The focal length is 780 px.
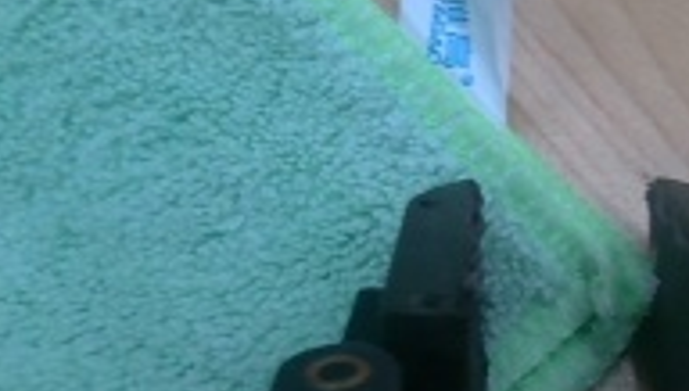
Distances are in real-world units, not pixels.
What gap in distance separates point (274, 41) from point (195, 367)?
4.8 centimetres

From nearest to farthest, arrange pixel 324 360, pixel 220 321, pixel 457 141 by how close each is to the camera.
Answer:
pixel 324 360, pixel 457 141, pixel 220 321

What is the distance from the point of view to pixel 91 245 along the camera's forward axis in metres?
0.12

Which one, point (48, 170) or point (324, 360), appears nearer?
point (324, 360)

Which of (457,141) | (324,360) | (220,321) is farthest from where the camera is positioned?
(220,321)

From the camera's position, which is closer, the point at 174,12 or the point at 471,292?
the point at 471,292

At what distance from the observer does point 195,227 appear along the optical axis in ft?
0.39

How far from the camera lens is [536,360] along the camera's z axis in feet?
0.29

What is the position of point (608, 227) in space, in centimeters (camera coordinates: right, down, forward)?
(3.1, 0.4, 8.9)

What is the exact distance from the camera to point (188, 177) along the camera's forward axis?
0.400ft

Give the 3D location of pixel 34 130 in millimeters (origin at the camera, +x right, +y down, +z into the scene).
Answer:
(-46, -10, 130)

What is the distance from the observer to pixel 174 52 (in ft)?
0.41

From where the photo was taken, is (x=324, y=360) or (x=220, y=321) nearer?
(x=324, y=360)

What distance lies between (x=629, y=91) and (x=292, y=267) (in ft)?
0.20

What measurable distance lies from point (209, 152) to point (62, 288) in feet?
0.09

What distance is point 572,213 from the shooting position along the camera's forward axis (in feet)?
0.29

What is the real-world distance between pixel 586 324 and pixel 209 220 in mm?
59

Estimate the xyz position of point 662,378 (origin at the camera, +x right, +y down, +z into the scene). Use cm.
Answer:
(3.9, 2.3, 9.0)

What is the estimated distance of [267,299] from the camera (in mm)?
102

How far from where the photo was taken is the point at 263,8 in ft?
0.40

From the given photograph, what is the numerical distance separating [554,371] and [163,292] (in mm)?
58

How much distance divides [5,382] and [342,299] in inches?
2.20

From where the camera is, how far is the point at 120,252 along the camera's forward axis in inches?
4.81
